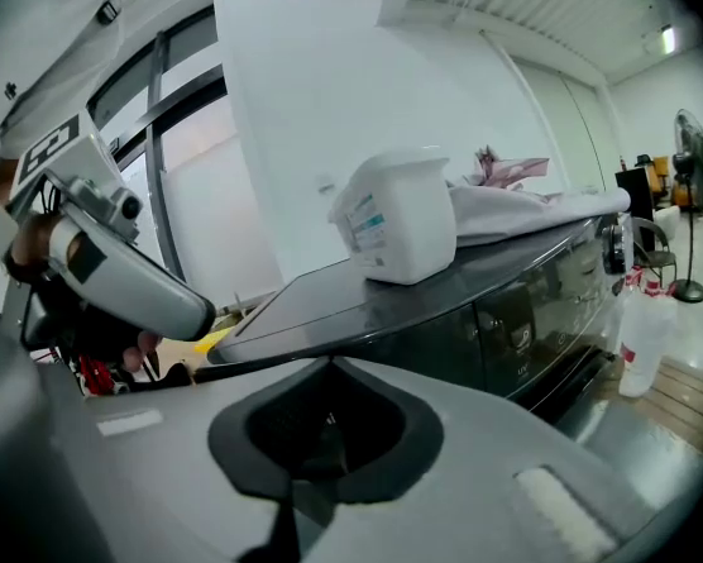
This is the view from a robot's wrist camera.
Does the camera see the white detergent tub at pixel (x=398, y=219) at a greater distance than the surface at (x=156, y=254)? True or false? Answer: False.
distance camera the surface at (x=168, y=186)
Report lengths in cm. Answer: About 105.2 centimetres.
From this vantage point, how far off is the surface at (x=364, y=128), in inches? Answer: About 33.5 inches.
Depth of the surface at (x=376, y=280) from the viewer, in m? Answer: About 0.200 metres.
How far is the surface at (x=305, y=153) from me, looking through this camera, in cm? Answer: About 84.9 centimetres.
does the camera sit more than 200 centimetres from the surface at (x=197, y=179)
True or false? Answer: False.
